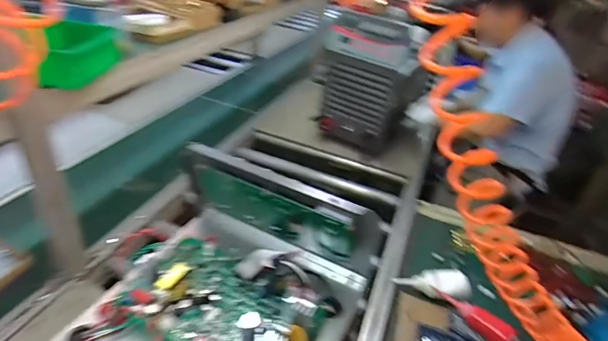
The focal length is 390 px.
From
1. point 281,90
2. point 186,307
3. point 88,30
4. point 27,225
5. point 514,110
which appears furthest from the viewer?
point 281,90

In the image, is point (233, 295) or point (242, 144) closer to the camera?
point (233, 295)

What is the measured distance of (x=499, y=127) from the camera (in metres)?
1.188

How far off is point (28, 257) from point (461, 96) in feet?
4.554

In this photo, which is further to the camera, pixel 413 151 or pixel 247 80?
pixel 247 80

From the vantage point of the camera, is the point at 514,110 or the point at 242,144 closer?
the point at 514,110

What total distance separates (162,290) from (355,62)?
1040mm

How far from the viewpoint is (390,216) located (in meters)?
1.158

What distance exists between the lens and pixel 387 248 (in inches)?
41.52

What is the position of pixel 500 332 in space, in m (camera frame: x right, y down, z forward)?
(0.390, 0.322, 0.760)

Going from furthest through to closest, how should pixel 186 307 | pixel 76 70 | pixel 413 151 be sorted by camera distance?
pixel 413 151 → pixel 76 70 → pixel 186 307

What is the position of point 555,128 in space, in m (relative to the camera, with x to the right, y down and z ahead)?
(0.793, -0.133, 1.214)

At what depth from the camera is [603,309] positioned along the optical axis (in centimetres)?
88.6

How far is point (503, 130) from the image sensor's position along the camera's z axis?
1183 millimetres

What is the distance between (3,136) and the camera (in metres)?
0.623

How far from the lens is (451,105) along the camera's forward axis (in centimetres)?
148.1

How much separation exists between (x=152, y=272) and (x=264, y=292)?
125 mm

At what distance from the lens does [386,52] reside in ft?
3.944

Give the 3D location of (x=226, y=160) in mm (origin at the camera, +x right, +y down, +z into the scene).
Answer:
(-92, -11, 460)

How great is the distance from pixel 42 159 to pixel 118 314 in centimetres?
43.3

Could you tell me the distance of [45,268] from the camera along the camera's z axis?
80.2 cm

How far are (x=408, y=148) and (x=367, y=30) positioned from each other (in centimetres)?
46.8

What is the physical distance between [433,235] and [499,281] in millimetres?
476
